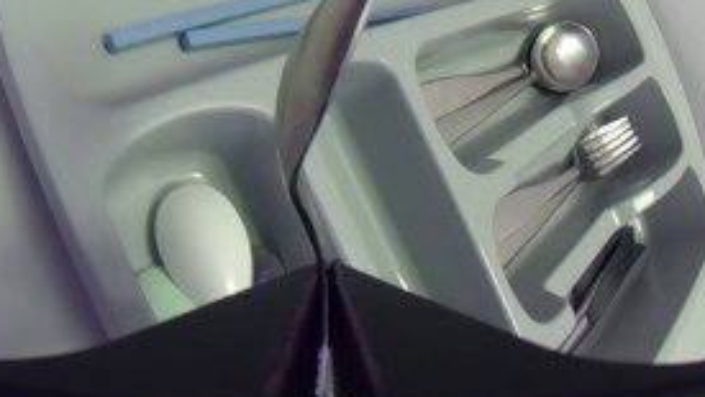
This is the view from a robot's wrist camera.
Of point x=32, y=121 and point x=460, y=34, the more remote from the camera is point x=460, y=34.
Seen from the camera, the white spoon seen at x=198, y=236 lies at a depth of 17.5cm.
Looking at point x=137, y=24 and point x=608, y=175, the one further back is point x=608, y=175.
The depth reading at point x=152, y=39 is 18.8cm.
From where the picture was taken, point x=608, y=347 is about 29.3cm away.
